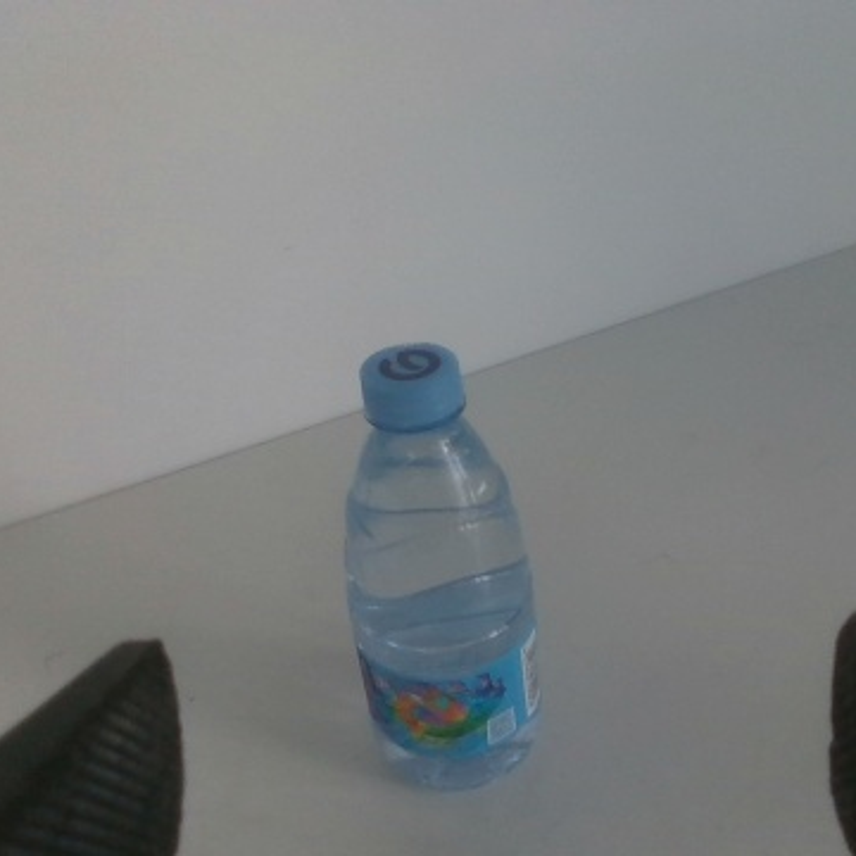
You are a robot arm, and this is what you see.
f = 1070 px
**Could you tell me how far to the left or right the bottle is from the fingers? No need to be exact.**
17 millimeters left

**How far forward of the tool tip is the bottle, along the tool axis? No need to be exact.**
208 millimeters

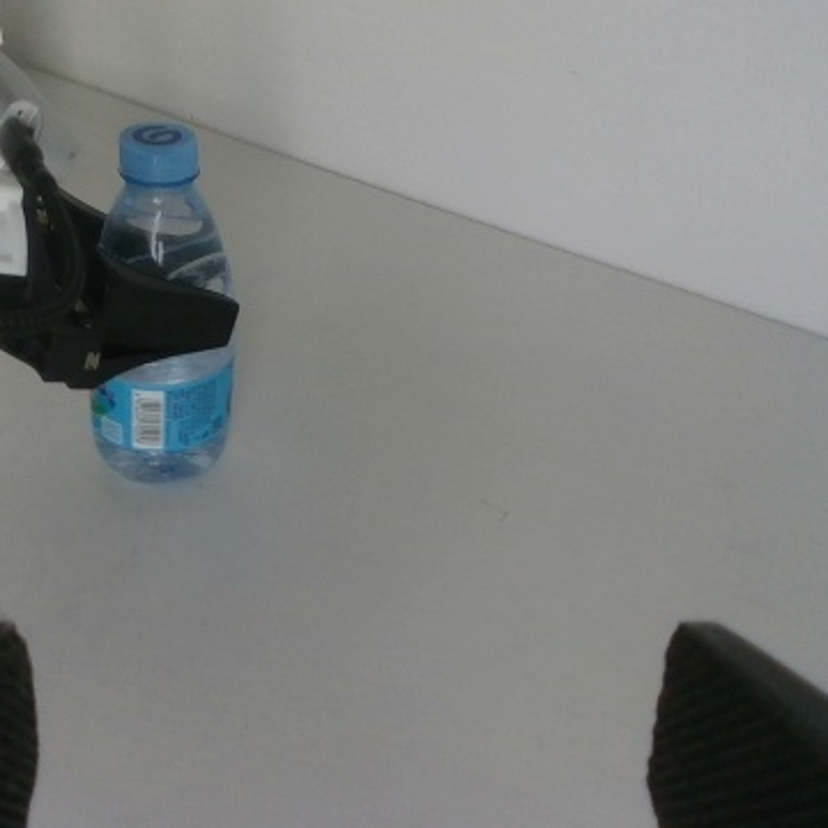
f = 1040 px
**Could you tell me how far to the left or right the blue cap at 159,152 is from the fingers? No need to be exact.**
57 millimeters left

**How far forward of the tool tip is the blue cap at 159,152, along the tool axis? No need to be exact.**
305 millimeters

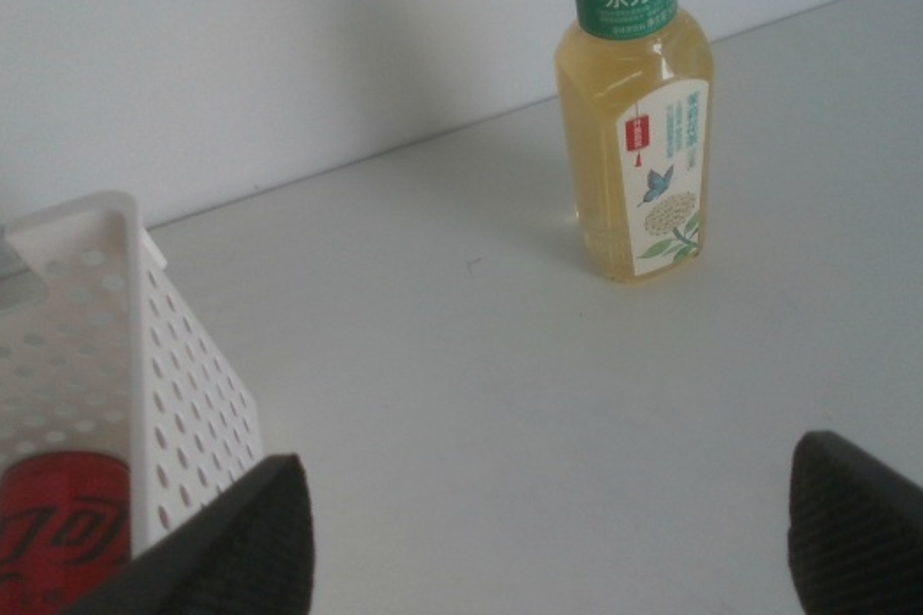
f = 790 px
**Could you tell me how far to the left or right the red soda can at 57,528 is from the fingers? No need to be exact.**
198 millimeters left

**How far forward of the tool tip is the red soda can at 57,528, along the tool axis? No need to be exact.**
172 millimeters

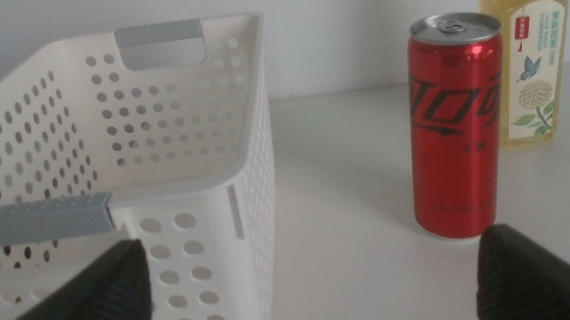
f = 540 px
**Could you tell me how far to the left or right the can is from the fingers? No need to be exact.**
89 millimeters right

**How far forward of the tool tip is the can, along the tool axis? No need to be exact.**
200 millimeters

